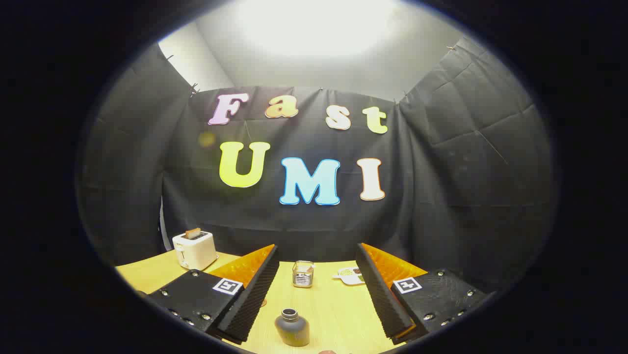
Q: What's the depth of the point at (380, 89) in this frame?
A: I'd estimate 175.5 cm.
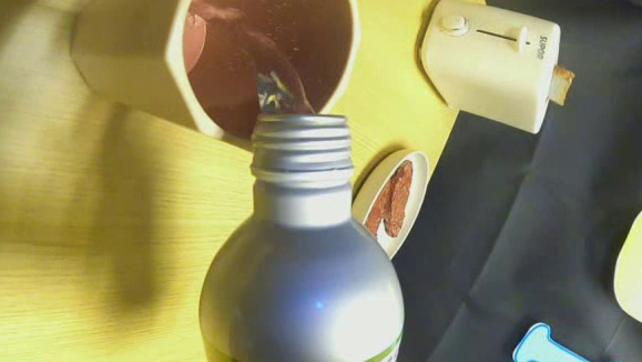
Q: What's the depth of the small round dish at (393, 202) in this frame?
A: I'd estimate 50.3 cm.
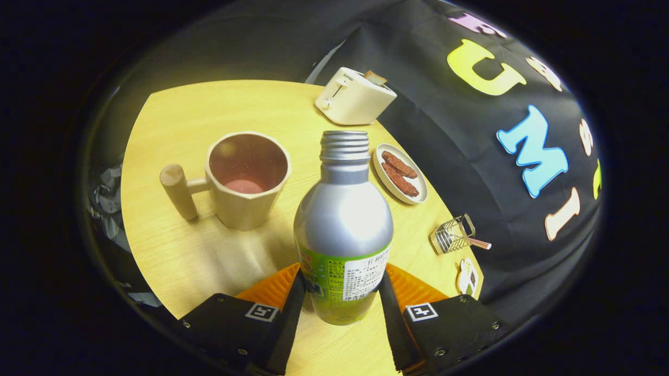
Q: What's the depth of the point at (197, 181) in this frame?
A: I'd estimate 14.4 cm.
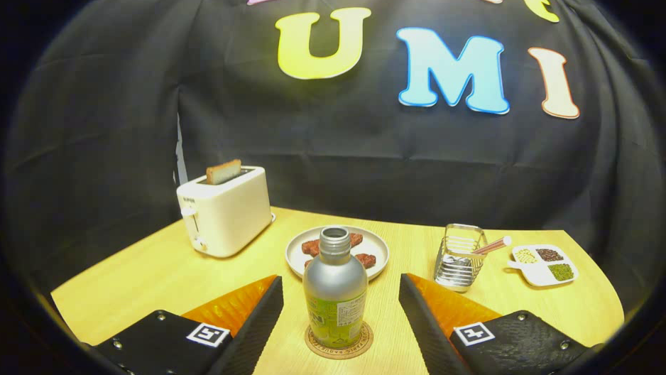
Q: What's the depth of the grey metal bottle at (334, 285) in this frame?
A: I'd estimate 17.0 cm.
